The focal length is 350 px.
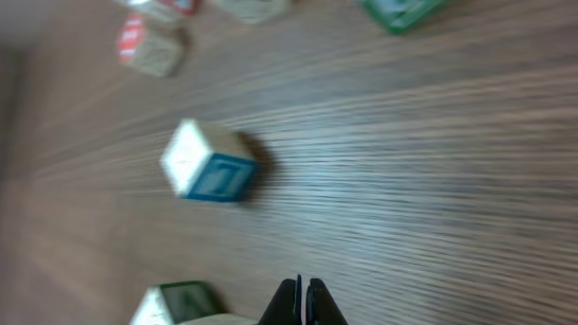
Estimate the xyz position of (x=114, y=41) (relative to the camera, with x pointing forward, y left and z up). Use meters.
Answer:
(0.361, 0.179, 0.124)

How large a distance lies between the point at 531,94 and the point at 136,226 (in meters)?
0.259

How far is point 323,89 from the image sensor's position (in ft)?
0.520

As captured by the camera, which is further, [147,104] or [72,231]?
[72,231]

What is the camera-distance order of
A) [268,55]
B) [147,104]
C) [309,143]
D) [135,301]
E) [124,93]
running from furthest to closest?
[124,93]
[147,104]
[135,301]
[268,55]
[309,143]

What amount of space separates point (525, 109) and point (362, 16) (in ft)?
0.258

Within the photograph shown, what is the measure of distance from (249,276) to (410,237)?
0.087m

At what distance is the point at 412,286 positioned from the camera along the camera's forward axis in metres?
0.117

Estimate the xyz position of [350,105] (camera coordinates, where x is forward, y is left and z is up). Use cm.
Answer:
(14.7, -2.7, 2.4)

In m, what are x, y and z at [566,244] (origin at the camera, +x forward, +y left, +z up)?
(0.090, -0.077, -0.022)

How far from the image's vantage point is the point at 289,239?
0.159m

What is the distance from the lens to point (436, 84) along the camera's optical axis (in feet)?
0.402

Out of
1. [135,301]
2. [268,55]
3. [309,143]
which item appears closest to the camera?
[309,143]

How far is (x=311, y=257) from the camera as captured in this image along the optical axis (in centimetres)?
14.8

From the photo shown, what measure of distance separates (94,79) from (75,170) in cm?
10.1

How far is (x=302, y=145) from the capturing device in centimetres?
16.2

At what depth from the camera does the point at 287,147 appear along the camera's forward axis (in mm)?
168

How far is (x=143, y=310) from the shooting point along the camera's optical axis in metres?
0.178

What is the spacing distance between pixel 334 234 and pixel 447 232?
0.046 metres

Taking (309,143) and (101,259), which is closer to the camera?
(309,143)

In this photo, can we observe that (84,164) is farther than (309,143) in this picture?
Yes

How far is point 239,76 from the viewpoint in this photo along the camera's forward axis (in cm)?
20.4

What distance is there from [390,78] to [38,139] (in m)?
0.558
